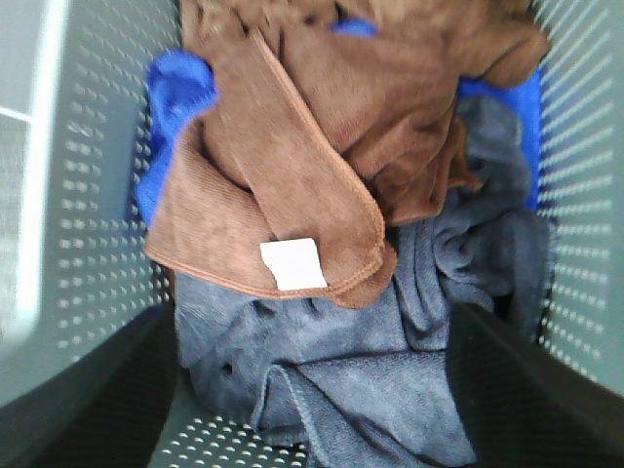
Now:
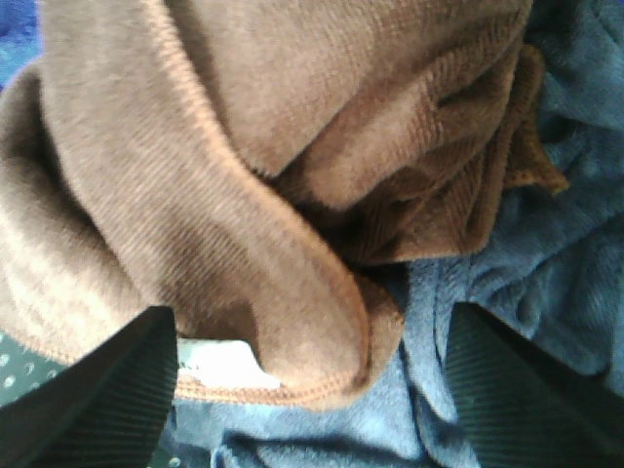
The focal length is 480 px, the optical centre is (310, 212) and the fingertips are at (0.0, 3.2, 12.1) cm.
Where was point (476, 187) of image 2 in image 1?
[433, 180]
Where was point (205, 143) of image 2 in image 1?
[311, 134]
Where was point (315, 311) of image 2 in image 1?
[353, 227]
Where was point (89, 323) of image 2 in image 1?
[223, 240]
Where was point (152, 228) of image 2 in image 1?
[276, 177]
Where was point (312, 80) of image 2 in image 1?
[359, 112]
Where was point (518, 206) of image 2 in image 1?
[457, 198]
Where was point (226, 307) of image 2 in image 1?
[305, 227]
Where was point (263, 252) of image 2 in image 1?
[331, 190]
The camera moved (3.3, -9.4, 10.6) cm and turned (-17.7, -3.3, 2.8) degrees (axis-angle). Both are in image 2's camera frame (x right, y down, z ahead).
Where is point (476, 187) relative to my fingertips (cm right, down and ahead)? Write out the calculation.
Match in image 1: (433, 180)
Lens distortion: small
With the camera's turn undone = (433, 180) rotated by (17.7, 3.3, -2.8) degrees = (468, 13)
Disparity in y = 13 - 187 = -174 px
Pixels from centre = 13 - 212 = -199 px
Depth = (focal length · move down - pixels from centre · move ahead) / disparity = (480 · (-9.4) - (-199) · 10.6) / (-174) = (-4512 - (-2109.4)) / (-174) = -2402.6 / (-174) = 13.8 cm
Right of the camera = (x - centre x) · depth / focal length = (476 - 310) · 13.8 / 480 = 4.8 cm
Down from the camera = (y - centre y) · depth / focal length = (187 - 212) · 13.8 / 480 = -0.7 cm
Offset = (right, down, depth) - fingertips = (4.8, -0.7, 13.8) - (0.0, 3.2, 12.1) = (4.8, -3.9, 1.7) cm
Would closing now pinch that exact spot? no
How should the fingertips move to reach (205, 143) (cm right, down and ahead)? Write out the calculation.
Match in image 1: (311, 134)
Lens distortion: small
With the camera's turn undone = (311, 134) rotated by (17.7, 3.3, -2.8) degrees = (332, -33)
Disparity in y = -33 - 143 = -176 px
Pixels from centre = -33 - 212 = -245 px
Depth = (focal length · move down - pixels from centre · move ahead) / disparity = (480 · (-9.4) - (-245) · 10.6) / (-176) = (-4512 - (-2597)) / (-176) = -1915 / (-176) = 10.9 cm
Right of the camera = (x - centre x) · depth / focal length = (205 - 310) · 10.9 / 480 = -2.4 cm
Down from the camera = (y - centre y) · depth / focal length = (143 - 212) · 10.9 / 480 = -1.6 cm
Offset = (right, down, depth) - fingertips = (-2.4, -1.6, 10.9) - (0.0, 3.2, 12.1) = (-2.4, -4.8, -1.2) cm
Would closing now pinch that exact spot? no
